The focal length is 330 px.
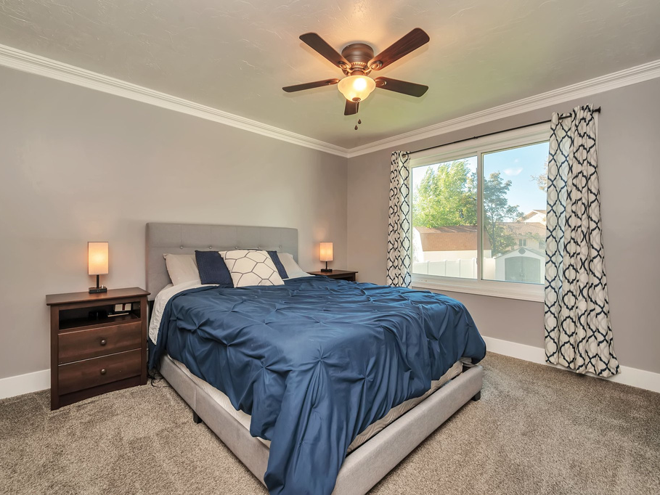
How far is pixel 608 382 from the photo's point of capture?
2880 millimetres

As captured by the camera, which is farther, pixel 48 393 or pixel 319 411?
pixel 48 393

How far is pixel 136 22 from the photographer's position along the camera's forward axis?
2.14 meters

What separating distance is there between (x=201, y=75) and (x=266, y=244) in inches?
75.7

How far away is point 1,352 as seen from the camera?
2.46 m

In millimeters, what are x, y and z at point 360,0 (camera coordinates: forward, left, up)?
(1961, -182, 1486)

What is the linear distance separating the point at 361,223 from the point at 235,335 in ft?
11.6

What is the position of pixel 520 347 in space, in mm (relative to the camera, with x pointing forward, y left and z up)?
(3451, -1993, -1048)

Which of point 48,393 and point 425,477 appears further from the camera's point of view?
point 48,393

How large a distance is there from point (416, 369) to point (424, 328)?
0.97 ft

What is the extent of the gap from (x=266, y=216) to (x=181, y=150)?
4.03 feet

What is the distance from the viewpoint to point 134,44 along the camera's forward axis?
2.38 meters

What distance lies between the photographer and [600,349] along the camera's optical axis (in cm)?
287

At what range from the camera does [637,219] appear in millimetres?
2817

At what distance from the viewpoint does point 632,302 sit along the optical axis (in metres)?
2.83

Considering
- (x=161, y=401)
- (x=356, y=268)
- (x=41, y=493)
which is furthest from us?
(x=356, y=268)

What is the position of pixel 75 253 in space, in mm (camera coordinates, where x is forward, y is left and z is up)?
(2753, 2186, -53)

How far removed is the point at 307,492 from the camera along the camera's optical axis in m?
1.19

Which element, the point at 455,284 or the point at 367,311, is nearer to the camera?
the point at 367,311

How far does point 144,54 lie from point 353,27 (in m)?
1.62

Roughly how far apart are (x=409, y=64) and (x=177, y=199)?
2537 mm

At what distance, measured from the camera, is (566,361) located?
3024 mm

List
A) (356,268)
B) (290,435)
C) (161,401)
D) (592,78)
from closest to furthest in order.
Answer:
(290,435)
(161,401)
(592,78)
(356,268)
